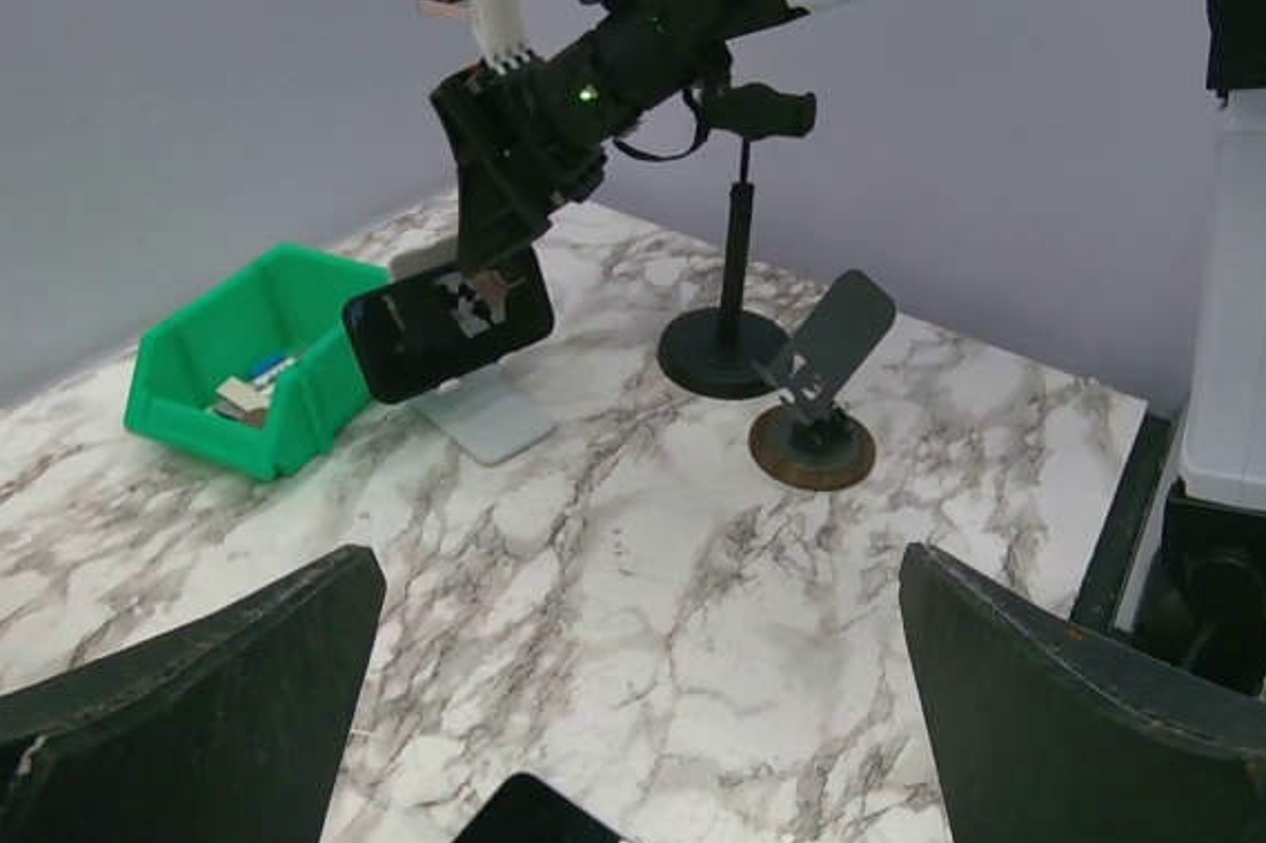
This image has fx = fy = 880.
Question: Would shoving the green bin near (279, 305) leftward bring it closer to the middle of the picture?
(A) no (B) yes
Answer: A

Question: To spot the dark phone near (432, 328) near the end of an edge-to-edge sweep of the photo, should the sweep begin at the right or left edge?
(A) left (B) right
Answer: B

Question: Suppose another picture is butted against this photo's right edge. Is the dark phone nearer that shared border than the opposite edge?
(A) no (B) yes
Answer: A

